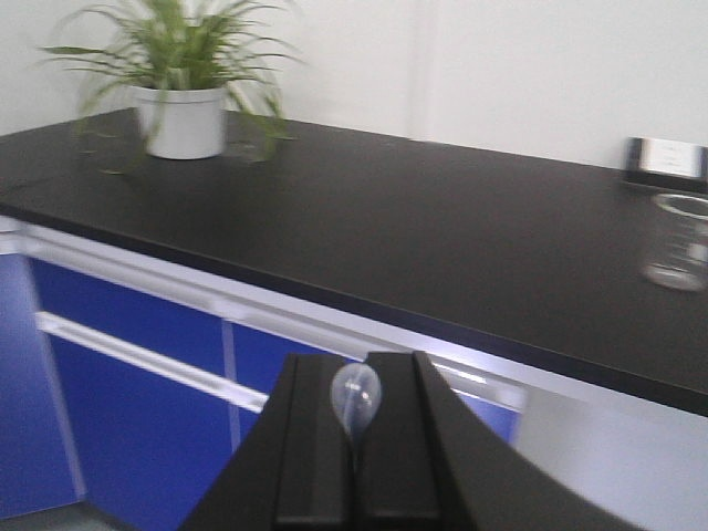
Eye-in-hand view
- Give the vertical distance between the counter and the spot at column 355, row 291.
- around 0 cm
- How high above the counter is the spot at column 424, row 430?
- around 26 cm
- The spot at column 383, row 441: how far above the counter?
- around 26 cm
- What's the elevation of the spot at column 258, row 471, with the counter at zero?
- around 27 cm
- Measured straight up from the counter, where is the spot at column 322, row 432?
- around 26 cm
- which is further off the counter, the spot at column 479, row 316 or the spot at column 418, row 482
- the spot at column 418, row 482
